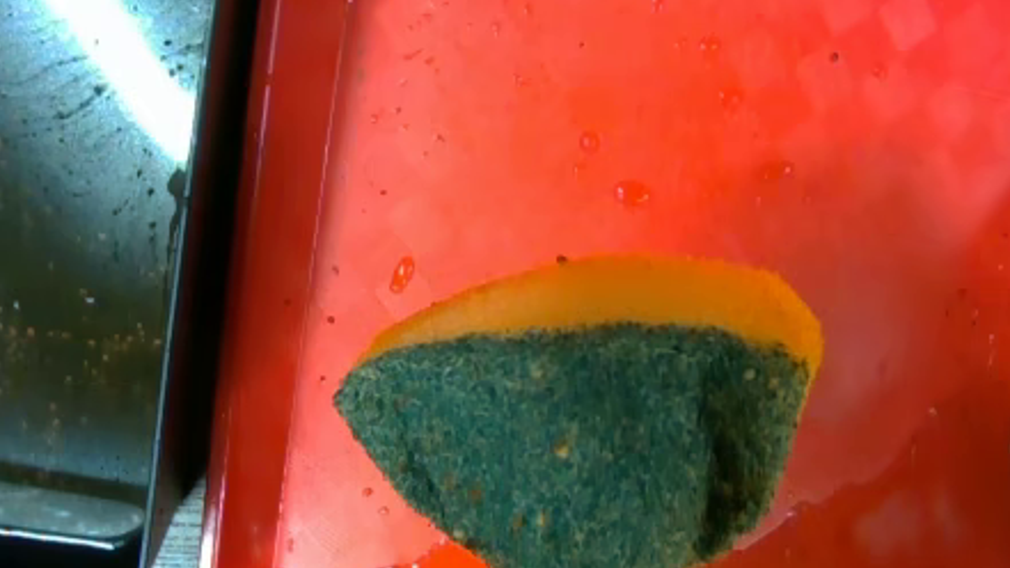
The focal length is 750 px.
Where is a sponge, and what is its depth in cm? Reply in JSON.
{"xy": [569, 408], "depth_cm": 7.6}
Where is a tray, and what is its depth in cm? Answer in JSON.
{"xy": [869, 115], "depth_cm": 18.1}
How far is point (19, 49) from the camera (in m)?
0.154
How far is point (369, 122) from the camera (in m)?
0.167
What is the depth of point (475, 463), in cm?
7.9
